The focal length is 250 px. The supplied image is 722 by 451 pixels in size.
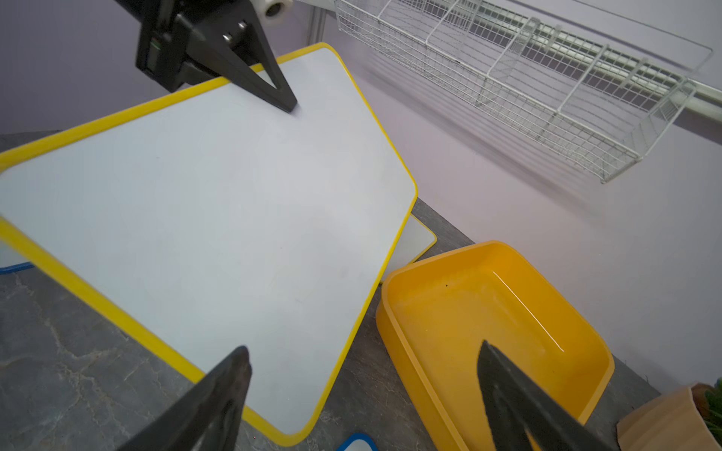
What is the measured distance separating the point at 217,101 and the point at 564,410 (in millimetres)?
228

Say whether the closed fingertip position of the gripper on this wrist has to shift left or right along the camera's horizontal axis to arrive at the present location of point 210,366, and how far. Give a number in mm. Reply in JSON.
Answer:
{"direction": "left", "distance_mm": 82}

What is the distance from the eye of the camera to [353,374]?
0.328 meters

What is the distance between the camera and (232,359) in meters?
0.088

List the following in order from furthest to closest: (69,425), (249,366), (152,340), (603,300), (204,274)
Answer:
(603,300)
(69,425)
(204,274)
(152,340)
(249,366)

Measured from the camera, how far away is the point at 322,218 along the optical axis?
221 millimetres

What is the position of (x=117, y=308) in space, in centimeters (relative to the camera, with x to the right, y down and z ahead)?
(-11.4, 3.9, 11.7)

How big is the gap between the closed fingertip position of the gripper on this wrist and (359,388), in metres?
0.269

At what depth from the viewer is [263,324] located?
0.161 metres

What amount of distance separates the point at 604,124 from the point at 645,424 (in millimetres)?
428

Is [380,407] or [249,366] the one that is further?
[380,407]

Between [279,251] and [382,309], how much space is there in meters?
0.196

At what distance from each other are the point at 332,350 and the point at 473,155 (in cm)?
51.5

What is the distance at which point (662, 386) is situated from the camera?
1.556ft

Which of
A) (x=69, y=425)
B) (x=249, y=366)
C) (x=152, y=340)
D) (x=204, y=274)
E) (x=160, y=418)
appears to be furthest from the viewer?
(x=69, y=425)

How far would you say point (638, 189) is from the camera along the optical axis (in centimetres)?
42.4

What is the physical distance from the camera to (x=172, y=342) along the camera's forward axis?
0.419 ft

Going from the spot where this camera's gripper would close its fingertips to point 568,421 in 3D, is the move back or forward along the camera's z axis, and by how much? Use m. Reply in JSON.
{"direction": "back", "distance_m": 0.030}

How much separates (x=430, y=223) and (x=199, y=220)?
0.550 meters

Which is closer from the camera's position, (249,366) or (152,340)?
(249,366)

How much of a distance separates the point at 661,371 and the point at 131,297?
2.575ft

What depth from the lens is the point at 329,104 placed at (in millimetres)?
266

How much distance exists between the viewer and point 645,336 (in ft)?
1.537

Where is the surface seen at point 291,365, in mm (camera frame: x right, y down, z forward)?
(-47, 90, 167)

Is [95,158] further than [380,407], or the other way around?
[380,407]

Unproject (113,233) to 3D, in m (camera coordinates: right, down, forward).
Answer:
(-0.122, 0.007, 0.123)

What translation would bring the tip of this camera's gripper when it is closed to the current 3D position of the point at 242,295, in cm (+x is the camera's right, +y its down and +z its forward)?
(-7.5, -0.6, 6.2)
